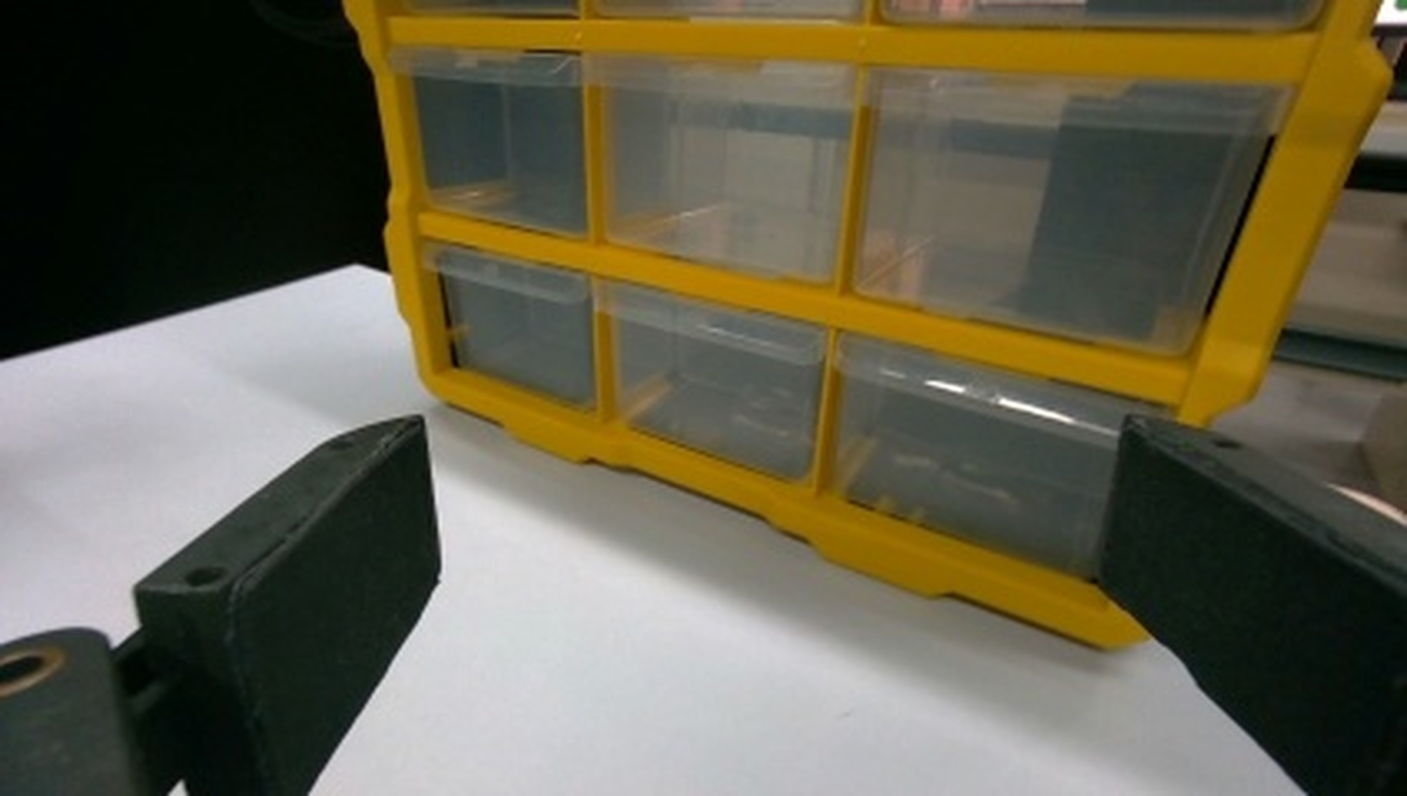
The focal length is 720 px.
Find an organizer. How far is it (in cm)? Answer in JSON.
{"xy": [864, 283], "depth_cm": 27.5}
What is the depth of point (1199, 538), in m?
0.078
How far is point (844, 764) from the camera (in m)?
0.233
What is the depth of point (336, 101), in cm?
143.4
